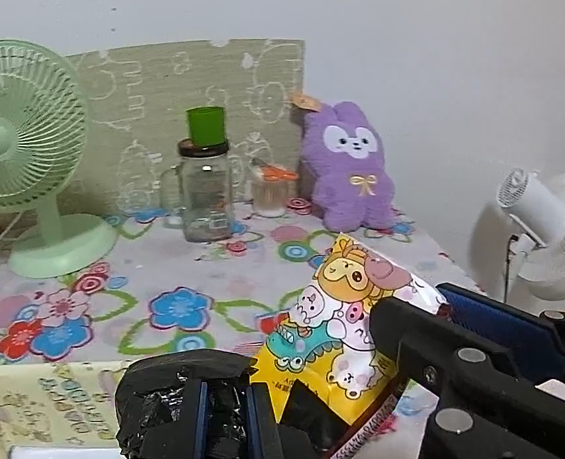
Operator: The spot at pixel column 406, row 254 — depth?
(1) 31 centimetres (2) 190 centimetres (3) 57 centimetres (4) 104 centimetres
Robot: (3) 57 centimetres
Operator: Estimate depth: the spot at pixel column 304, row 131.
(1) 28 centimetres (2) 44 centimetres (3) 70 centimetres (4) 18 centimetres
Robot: (3) 70 centimetres
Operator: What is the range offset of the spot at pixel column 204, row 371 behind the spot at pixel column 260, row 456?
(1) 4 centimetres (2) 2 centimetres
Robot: (1) 4 centimetres
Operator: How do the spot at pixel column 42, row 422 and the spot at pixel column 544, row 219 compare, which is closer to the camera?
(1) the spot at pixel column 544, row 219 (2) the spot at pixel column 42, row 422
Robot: (2) the spot at pixel column 42, row 422
